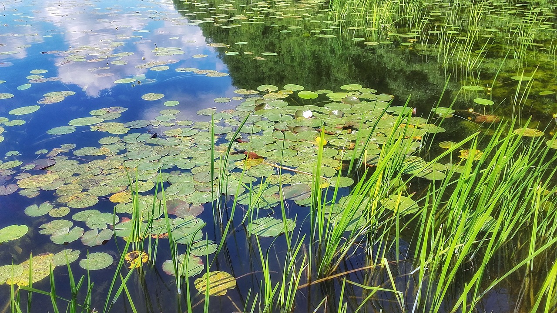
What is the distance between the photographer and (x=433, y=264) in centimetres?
113

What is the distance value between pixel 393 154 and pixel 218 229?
74 cm

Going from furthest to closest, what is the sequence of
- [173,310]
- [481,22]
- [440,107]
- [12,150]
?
[481,22] → [440,107] → [12,150] → [173,310]

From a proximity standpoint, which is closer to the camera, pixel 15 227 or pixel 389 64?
pixel 15 227

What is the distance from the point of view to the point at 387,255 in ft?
4.27

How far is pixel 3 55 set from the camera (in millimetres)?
3834

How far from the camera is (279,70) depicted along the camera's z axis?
3559 mm

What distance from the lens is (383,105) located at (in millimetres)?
2568

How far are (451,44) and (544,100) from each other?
1.83 meters

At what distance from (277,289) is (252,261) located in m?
0.16

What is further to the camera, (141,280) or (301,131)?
(301,131)

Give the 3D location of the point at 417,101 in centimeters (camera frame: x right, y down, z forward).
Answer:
(104, -42, 274)

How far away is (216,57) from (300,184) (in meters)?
2.68

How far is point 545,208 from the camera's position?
4.93ft

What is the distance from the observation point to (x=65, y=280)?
1193 millimetres

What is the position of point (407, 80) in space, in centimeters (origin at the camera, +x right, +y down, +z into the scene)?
(112, -66, 316)

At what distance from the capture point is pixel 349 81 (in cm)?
316

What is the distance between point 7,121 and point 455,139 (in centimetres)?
278

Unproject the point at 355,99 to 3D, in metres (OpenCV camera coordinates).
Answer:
(0.55, -0.41, 2.62)

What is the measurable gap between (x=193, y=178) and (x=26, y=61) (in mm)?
3010

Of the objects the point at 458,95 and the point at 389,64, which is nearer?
the point at 458,95

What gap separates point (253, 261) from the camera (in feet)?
4.22

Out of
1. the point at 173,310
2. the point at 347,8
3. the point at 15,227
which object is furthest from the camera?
the point at 347,8
